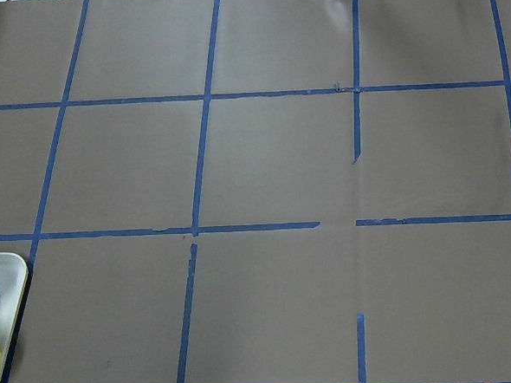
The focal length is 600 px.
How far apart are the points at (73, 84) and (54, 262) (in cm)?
33.1
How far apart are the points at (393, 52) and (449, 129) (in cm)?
17.4
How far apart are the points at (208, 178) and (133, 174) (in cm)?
11.9
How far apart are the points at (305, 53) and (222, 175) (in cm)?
26.1
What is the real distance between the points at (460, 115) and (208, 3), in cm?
50.2
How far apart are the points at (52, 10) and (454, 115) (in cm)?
74.9
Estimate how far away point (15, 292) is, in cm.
86.4
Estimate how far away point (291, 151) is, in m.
0.94
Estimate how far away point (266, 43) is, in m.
1.03
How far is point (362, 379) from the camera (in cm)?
79.1
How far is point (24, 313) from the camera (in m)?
0.86
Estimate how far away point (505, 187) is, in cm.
89.5
